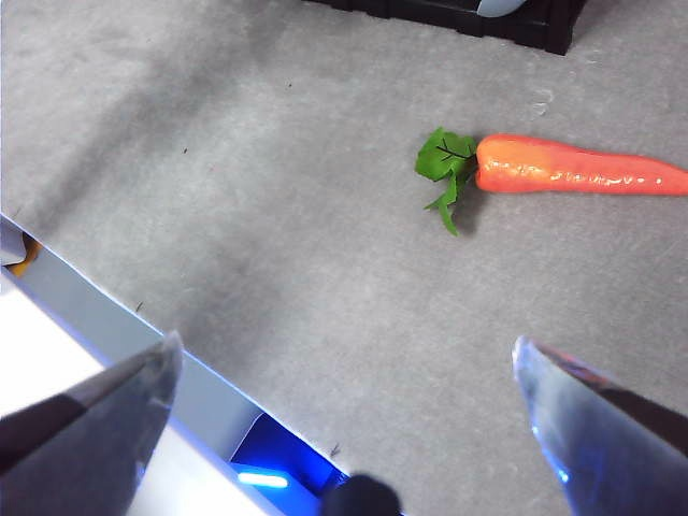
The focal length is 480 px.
More than 80 cm between the camera and the spot at pixel [476, 161]? True or false?
False.

From where this photo was taken, how far away is the carrot seen at [582, 172]?
Maybe 31.7 cm.

Distance of the spot at pixel [130, 83] from the lens?
About 54.1 cm.

How far does the camera sit from the spot at pixel [45, 194]?
Depth: 52.0 cm.

Tell me how far into the scene the spot at pixel [317, 443] sits, measured from the camera.
I'd say 33.7 cm.

How far off is the spot at pixel [287, 237] from whoever took this picture?
Around 40.3 cm.

